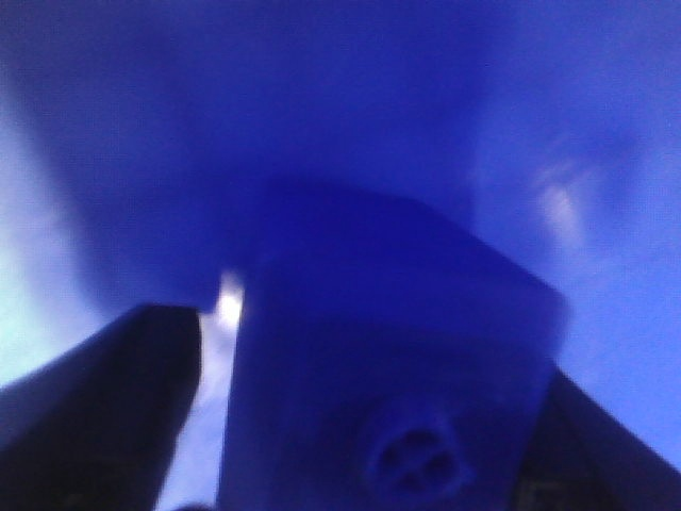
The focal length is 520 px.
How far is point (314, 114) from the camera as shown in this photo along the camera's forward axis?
11.0 centimetres

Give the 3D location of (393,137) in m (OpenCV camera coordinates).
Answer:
(0.014, -0.020, 0.113)

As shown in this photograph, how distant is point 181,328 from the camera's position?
0.313 feet

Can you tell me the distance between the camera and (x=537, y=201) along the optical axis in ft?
0.400

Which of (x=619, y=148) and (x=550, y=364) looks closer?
(x=550, y=364)

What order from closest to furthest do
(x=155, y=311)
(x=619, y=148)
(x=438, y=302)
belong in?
(x=438, y=302), (x=155, y=311), (x=619, y=148)

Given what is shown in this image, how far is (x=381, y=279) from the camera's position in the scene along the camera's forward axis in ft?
0.230

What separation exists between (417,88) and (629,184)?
5.6cm

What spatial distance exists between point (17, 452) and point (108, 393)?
1.9 cm

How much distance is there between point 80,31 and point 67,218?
1.54 inches

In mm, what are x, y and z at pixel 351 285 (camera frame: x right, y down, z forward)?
(3, 7, 68)

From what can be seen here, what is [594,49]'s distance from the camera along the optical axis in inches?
4.35

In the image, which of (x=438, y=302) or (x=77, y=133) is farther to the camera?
(x=77, y=133)

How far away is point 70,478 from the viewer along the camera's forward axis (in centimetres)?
6.4

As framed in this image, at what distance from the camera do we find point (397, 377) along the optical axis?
0.225ft

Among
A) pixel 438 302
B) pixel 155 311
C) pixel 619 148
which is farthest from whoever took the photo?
pixel 619 148

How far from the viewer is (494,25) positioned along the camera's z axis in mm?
107

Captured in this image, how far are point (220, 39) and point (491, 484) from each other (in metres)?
0.092

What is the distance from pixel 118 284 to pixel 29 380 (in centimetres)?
4.5

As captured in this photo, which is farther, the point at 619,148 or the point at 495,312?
the point at 619,148

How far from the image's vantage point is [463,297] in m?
0.070

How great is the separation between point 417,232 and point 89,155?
6.8 cm

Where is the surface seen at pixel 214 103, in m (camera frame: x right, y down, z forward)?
(-0.024, -0.026, 0.108)
